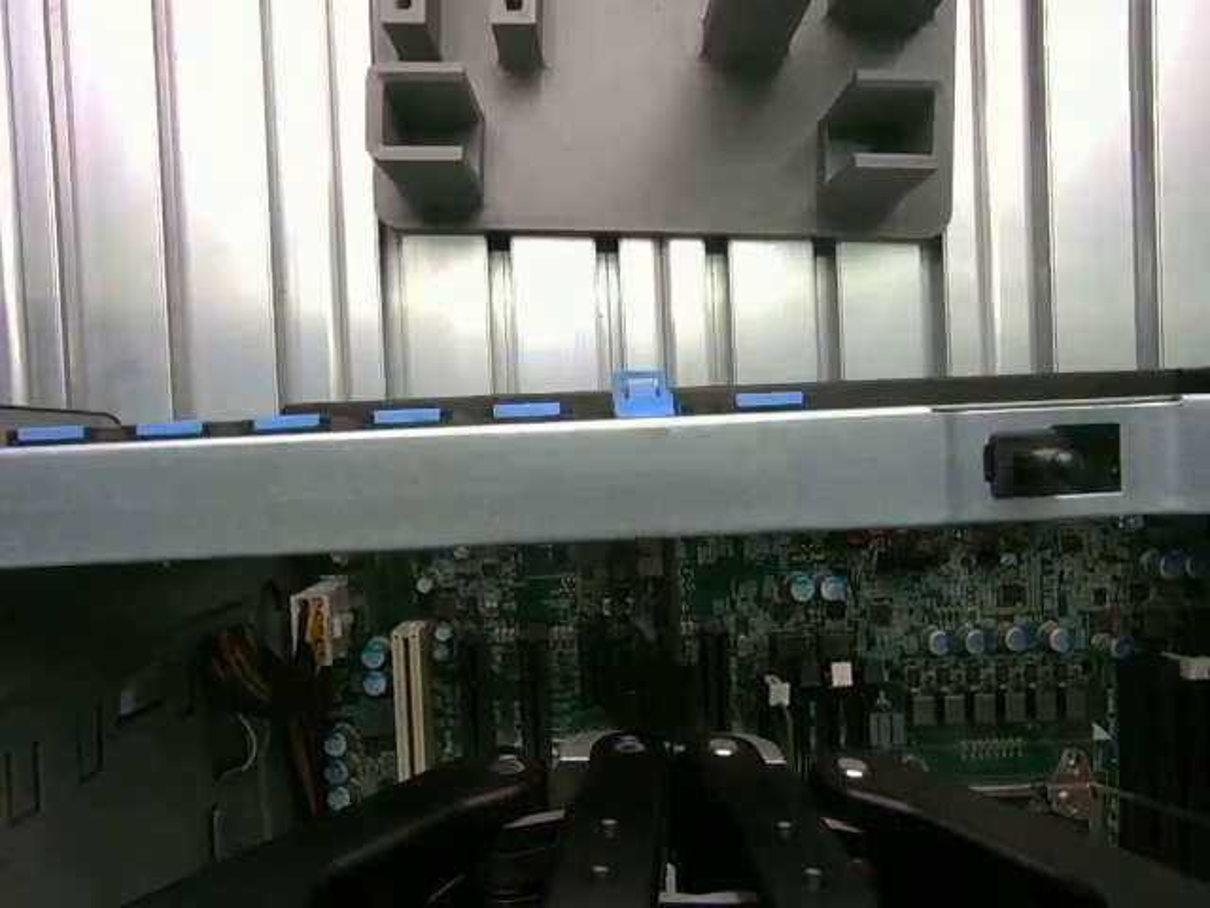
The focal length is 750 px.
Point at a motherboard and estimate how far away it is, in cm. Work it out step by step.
Pixel: (959, 647)
Opposite edges: (326, 688), (1128, 653)
Size in the image = sqrt((1128 - 326)^2 + (688 - 653)^2) = 803 px
True size ≈ 27.1 cm
Distance from the camera = focal length * true size / size in the image = 750 * 27.1 / 803 = 25.3 cm
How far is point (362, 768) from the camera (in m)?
0.253
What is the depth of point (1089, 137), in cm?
27.1
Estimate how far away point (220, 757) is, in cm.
20.3
